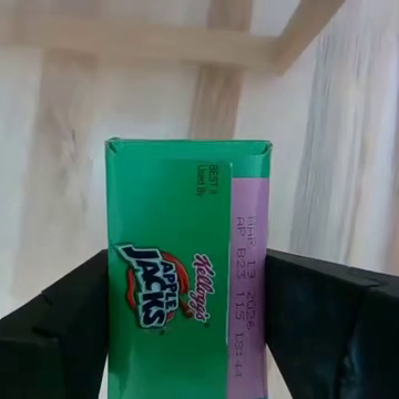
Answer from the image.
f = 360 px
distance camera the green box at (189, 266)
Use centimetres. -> around 8.6 centimetres
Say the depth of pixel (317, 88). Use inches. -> around 9.8 inches
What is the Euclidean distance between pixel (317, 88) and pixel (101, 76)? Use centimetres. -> around 14.5 centimetres
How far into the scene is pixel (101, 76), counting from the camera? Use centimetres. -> around 24.2 centimetres
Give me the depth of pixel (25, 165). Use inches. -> around 9.4 inches
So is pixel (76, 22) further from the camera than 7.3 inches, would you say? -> yep
